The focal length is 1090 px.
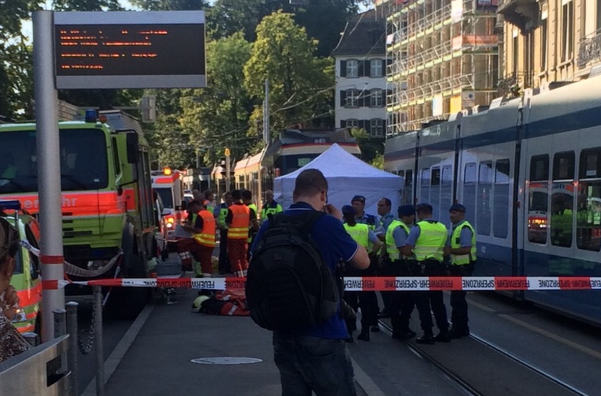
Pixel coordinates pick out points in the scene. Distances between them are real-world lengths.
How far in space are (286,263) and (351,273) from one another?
299 inches

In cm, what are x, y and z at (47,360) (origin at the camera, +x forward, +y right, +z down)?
(305, -70, 45)

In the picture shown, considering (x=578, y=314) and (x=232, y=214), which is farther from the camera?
(x=232, y=214)

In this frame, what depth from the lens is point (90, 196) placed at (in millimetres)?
15098

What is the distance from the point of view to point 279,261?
571cm

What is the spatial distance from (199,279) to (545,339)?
5042 millimetres

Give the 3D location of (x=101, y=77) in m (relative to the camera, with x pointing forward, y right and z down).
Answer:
(8.07, -1.47, -0.89)

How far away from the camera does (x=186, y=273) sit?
67.6 ft

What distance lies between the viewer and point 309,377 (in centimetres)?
588

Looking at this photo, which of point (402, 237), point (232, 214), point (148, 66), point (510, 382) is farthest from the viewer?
point (232, 214)

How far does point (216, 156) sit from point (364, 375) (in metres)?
61.9

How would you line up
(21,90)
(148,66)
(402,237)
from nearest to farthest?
(148,66) → (402,237) → (21,90)

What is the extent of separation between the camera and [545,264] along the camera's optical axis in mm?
14816

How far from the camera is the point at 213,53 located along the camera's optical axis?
72.7 meters

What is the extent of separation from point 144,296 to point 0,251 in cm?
1252

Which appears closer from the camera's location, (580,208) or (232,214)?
(580,208)

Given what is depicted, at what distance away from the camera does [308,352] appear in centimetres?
584

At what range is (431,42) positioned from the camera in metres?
65.0

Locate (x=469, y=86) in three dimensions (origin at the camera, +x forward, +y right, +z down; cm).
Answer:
(5595, 863, -569)

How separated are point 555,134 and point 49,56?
8655 mm

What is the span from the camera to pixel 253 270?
5.79 m

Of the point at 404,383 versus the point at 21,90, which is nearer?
the point at 404,383

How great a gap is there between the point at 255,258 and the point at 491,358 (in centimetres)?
640
